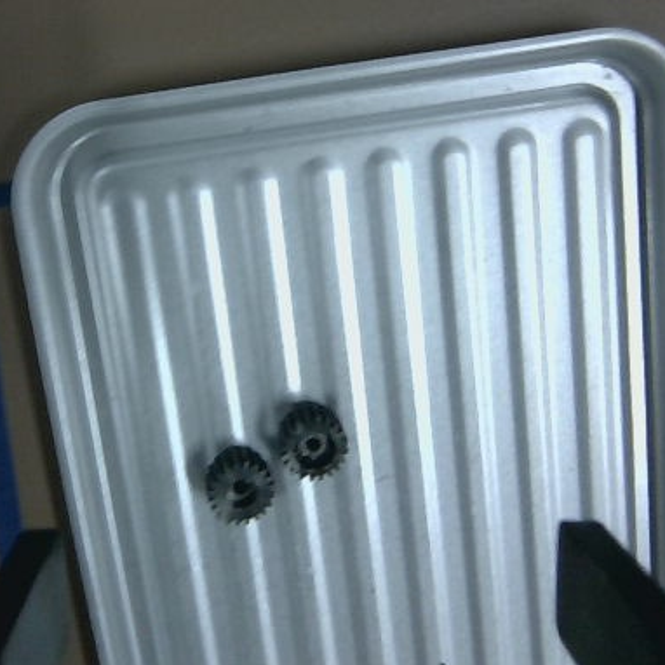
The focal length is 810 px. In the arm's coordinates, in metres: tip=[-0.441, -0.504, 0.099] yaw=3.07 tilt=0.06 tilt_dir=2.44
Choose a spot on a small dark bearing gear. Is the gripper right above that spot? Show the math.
Small dark bearing gear: at (239, 481)
Going straight down, the gripper lands at: (270, 386)
Offset right in the image ~ -0.011 m
Offset up in the image ~ -0.030 m
Image right, in the arm's axes = (cos(yaw), sin(yaw)) = (cos(3.07), sin(3.07)) = (-0.997, 0.072)
Image up, in the arm's axes = (-sin(yaw), cos(yaw)) = (-0.072, -0.997)
Move = offset right * image right + offset up * image up = -0.011 * (-0.997, 0.072) + (-0.030) * (-0.072, -0.997) = (0.013, 0.029) m
New position = tip + move = (-0.441, -0.504) + (0.013, 0.029) = (-0.428, -0.475) m
Length of the move = sqrt(0.013**2 + 0.029**2) = 0.032 m
Lined up (within 0.02 m)? 0.032 >= 0.02, so no
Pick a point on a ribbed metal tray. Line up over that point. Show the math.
Ribbed metal tray: at (441, 246)
Going straight down, the gripper lands at: (270, 386)
Offset right in the image ~ 0.055 m
Offset up in the image ~ 0.045 m
Image right, in the arm's axes = (cos(yaw), sin(yaw)) = (cos(3.07), sin(3.07)) = (-0.997, 0.072)
Image up, in the arm's axes = (-sin(yaw), cos(yaw)) = (-0.072, -0.997)
Move = offset right * image right + offset up * image up = 0.055 * (-0.997, 0.072) + 0.045 * (-0.072, -0.997) = (-0.058, -0.041) m
New position = tip + move = (-0.441, -0.504) + (-0.058, -0.041) = (-0.499, -0.545) m
Length of the move = sqrt((-0.058)**2 + (-0.041)**2) = 0.071 m
Lined up to begin with (within 0.02 m)? 0.071 >= 0.02, so no
